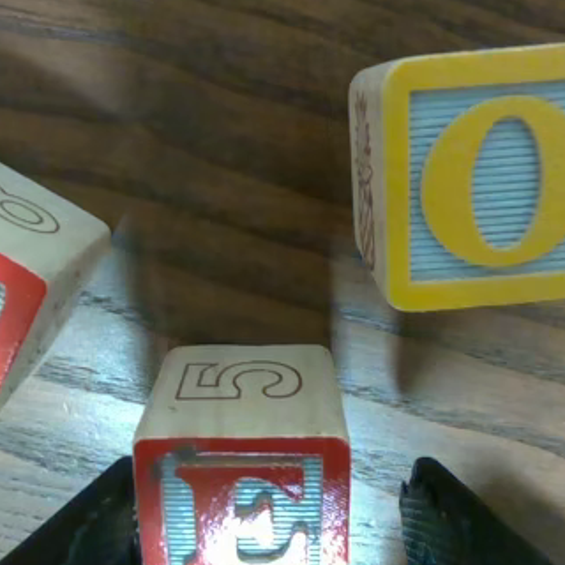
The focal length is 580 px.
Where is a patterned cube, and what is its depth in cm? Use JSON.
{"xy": [241, 440], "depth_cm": 7.7}
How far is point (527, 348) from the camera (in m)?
0.11
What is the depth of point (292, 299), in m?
0.10
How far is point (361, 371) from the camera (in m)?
0.11
